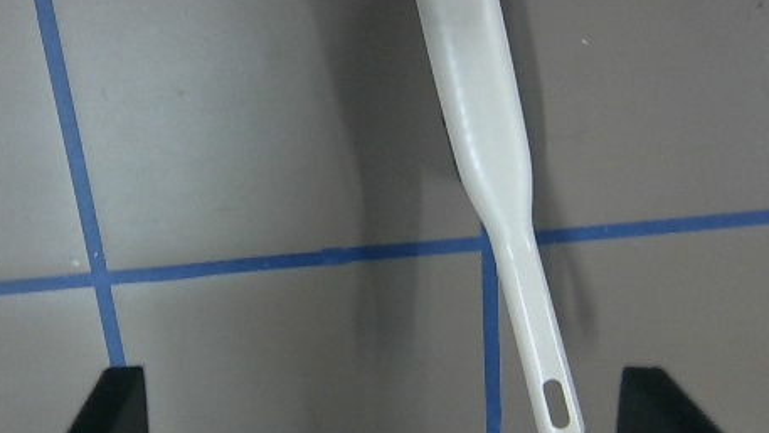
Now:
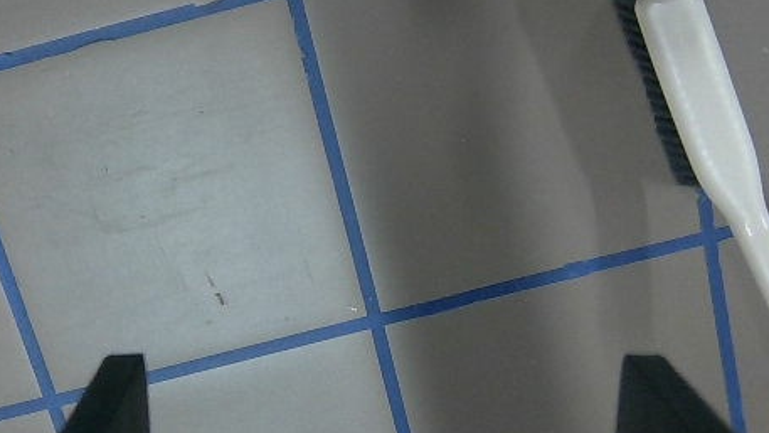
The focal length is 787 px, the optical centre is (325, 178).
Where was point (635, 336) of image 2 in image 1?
[393, 341]
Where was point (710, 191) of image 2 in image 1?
[473, 195]
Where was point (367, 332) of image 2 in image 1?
[90, 291]
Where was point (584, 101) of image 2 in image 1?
[364, 68]
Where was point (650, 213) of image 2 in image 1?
[425, 206]
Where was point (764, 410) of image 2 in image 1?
[525, 432]
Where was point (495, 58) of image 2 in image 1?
out of view
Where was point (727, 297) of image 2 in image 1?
[501, 310]
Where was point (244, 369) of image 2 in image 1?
out of view
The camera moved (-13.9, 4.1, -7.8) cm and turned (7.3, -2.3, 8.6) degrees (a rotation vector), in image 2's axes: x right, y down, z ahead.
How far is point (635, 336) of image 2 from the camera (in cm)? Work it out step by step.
Same point in image 1: (393, 341)
Lens distortion: small
Without the rotation = (393, 341) rotated by (-7.3, 2.3, -8.6) degrees = (460, 435)
Parallax in x = 460 − 635 = -175 px
Pixels from centre = 460 − 325 = 135 px
Depth = (focal length × move right − pixels from centre × move ahead) ÷ parallax = (787 × (-13.9) − 135 × (-7.8)) ÷ (-175) = (-10939.3 − (-1053)) ÷ (-175) = -9886.3 ÷ (-175) = 56.5 cm
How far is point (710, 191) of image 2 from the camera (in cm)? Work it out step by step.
Same point in image 1: (473, 195)
Lens distortion: small
Without the rotation = (473, 195) rotated by (-7.3, 2.3, -8.6) degrees = (516, 271)
Parallax in x = 516 − 710 = -194 px
Pixels from centre = 516 − 325 = 191 px
Depth = (focal length × move right − pixels from centre × move ahead) ÷ parallax = (787 × (-13.9) − 191 × (-7.8)) ÷ (-194) = (-10939.3 − (-1489.8)) ÷ (-194) = -9449.5 ÷ (-194) = 48.7 cm
